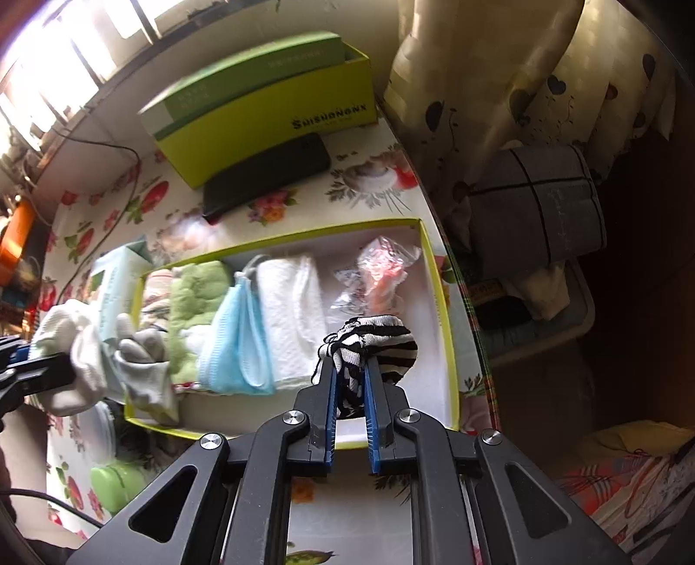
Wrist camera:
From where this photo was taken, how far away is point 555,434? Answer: The z-distance from the camera to point 555,434 is 22.2 inches.
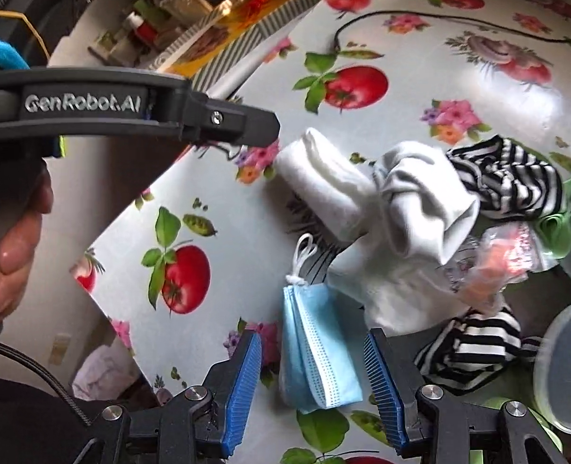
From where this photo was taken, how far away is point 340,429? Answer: The z-distance from the camera to point 340,429 is 6.5 inches.
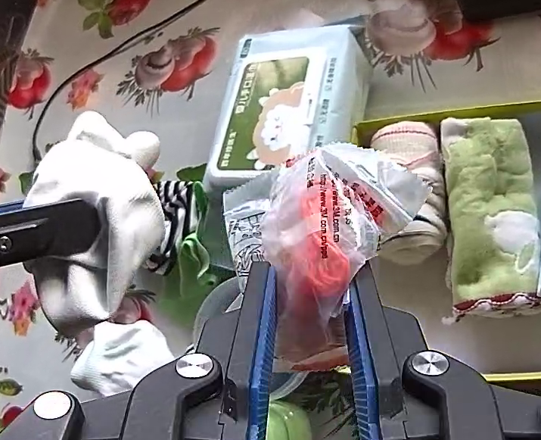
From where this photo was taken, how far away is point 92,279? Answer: The z-distance from the camera to point 92,279 is 6.8 inches.
